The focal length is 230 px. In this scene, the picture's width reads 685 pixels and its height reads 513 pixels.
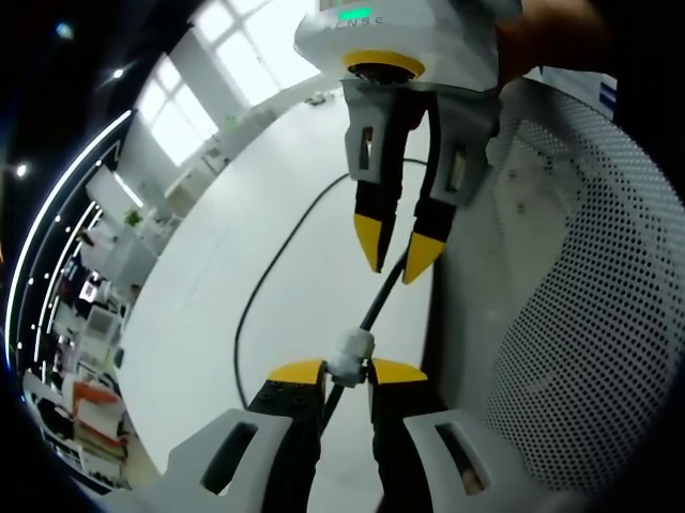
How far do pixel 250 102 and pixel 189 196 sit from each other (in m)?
1.542

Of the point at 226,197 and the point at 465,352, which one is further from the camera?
the point at 226,197

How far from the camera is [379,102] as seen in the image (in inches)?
3.95

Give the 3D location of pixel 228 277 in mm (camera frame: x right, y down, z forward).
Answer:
(-265, 42, 459)

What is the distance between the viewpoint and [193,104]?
210.1 centimetres

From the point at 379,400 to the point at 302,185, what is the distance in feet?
1.865

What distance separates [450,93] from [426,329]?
23.3 centimetres

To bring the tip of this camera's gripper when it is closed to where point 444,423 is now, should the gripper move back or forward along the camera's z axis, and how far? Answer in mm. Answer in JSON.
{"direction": "back", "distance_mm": 67}

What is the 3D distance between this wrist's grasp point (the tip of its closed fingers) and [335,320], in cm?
18.3

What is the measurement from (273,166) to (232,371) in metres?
0.714

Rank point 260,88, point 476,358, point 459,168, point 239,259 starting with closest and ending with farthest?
1. point 459,168
2. point 476,358
3. point 239,259
4. point 260,88

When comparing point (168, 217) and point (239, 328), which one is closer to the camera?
point (239, 328)

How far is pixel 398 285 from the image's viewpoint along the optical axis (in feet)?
0.949

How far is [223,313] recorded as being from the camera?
1.301 ft

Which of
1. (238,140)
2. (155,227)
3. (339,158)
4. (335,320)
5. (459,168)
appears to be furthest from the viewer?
(155,227)

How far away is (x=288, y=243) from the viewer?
437 millimetres

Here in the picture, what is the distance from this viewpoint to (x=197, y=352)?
36.4cm

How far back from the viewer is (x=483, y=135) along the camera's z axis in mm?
79

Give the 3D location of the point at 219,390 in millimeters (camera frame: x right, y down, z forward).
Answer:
(-213, 223, 290)

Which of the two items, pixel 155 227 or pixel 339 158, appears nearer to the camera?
pixel 339 158

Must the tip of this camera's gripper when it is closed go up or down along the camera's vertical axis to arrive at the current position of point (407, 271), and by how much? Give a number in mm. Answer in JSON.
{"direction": "up", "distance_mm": 50}

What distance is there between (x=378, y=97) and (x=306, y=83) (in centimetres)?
254.1

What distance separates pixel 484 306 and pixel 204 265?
643mm

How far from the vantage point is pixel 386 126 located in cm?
10.7

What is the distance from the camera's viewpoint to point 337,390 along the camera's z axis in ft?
0.379

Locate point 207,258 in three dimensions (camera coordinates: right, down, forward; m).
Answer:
(-0.401, -0.002, 0.564)

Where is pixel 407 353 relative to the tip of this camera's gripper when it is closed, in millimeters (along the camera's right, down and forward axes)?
(65, 48, 117)
